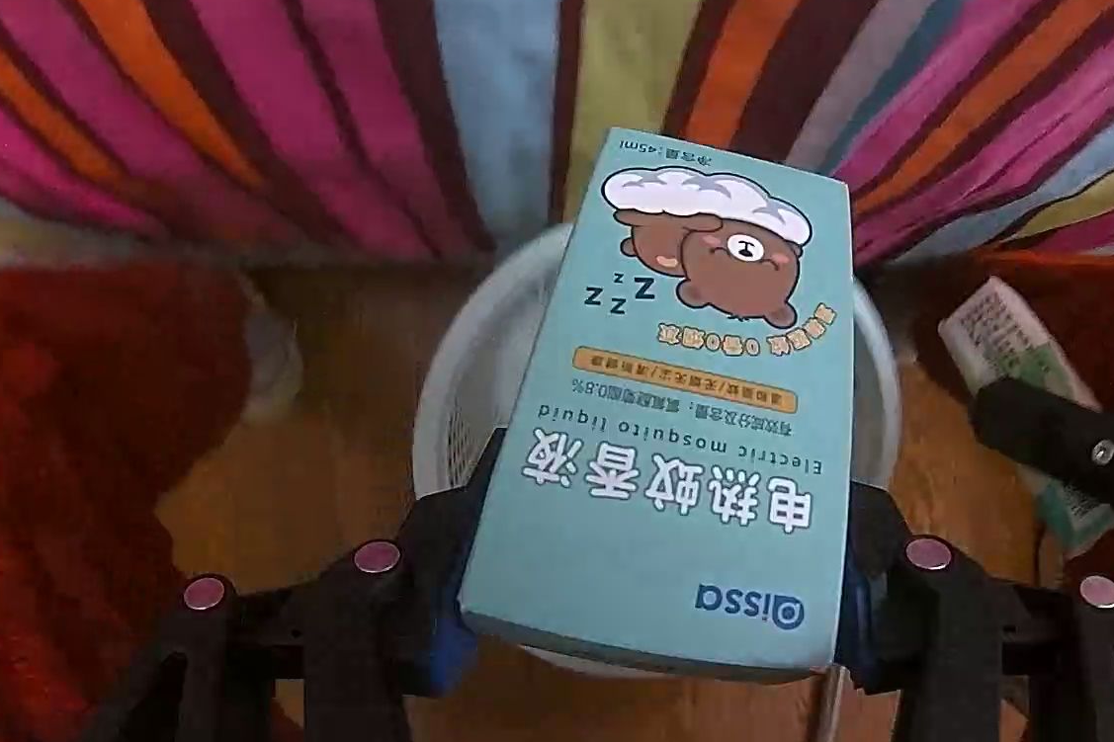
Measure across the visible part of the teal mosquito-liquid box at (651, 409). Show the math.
Physical span ~ 4.6 cm
Edges: (522, 377), (851, 459)
Span in the image = sqrt((851 - 522)**2 + (459 - 377)**2) = 339 px
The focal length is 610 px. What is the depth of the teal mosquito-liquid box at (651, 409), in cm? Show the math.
Distance = focal length * physical span / span in the image = 610 * 4.6 / 339 = 8.3 cm
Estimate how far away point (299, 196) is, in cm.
22.2
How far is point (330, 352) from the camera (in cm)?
47.4
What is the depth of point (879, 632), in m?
0.065
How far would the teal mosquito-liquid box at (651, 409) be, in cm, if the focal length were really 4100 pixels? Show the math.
Distance = focal length * physical span / span in the image = 4100 * 4.6 / 339 = 55.6 cm
